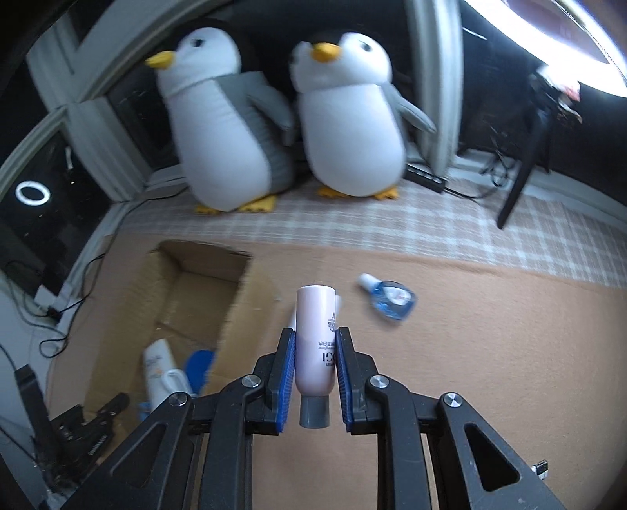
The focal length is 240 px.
Between point (377, 291) and point (413, 246), the greater distance from the camera belongs to point (413, 246).
Between point (275, 153) and the pink bottle at (316, 337), the lens is nearest to the pink bottle at (316, 337).
The distance from the camera to point (468, 294) is 20.4 cm.
